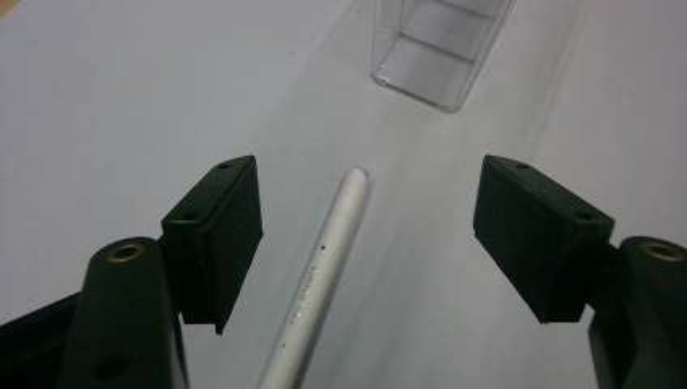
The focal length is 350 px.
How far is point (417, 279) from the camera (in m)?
0.18
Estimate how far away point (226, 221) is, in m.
0.08
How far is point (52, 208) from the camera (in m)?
0.20
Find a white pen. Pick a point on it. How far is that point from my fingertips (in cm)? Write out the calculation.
Where the fingertips would meet: at (359, 179), depth ≈ 10.8 cm
White pen: at (337, 234), depth ≈ 17.7 cm
Forward = object depth - fingertip depth = 17.7 - 10.8 = 6.9 cm
Right of the fingertips ≈ -0.8 cm
Down from the fingertips ≈ 2.4 cm
Total distance = sqrt(forward^2 + right^2 + down^2) = sqrt(6.9^2 + (-0.8)^2 + 2.4^2) = 7.3 cm
